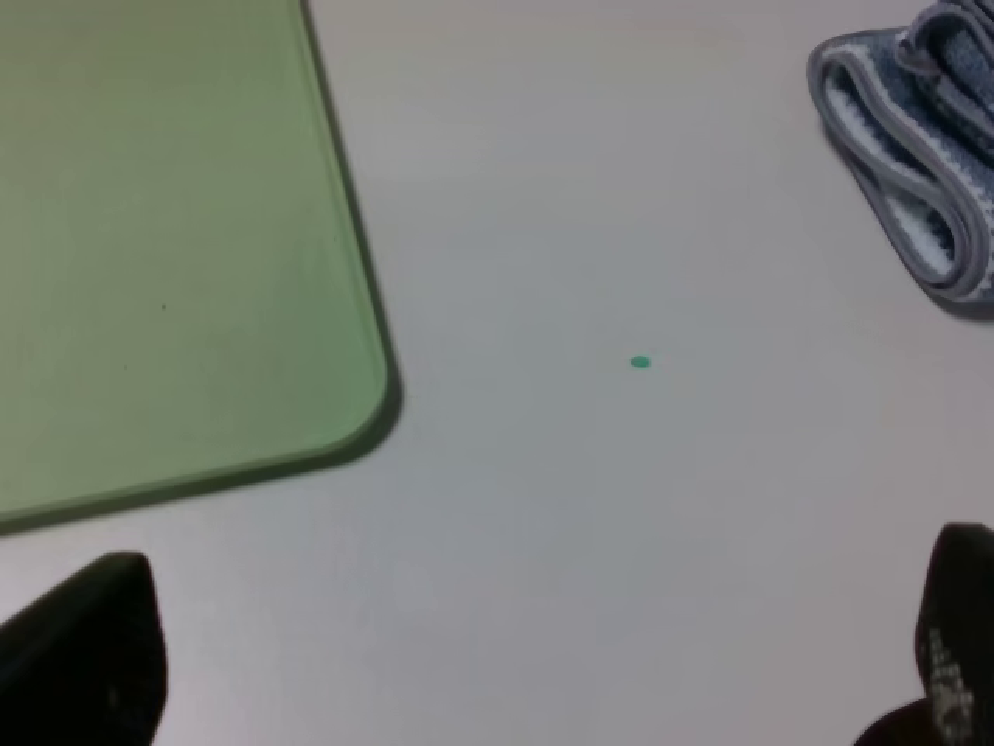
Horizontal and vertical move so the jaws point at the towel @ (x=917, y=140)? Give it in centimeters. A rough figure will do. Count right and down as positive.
(+18, -1)
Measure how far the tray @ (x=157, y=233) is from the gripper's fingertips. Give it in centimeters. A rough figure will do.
34
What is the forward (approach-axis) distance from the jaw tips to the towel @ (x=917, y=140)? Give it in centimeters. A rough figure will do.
33
